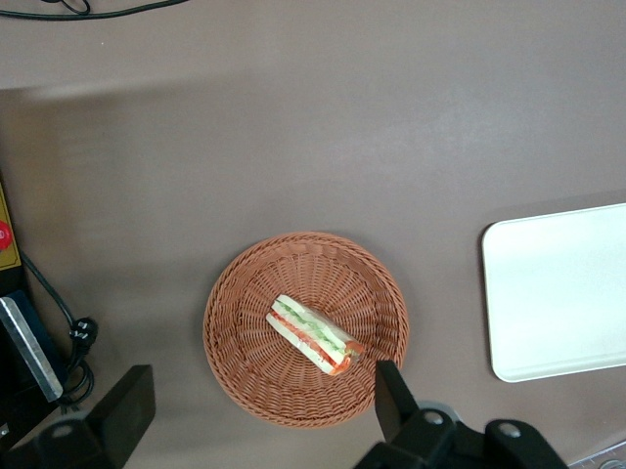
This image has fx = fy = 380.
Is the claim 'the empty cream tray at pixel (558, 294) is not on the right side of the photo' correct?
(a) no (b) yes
(a)
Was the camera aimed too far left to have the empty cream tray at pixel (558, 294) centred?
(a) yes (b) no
(a)
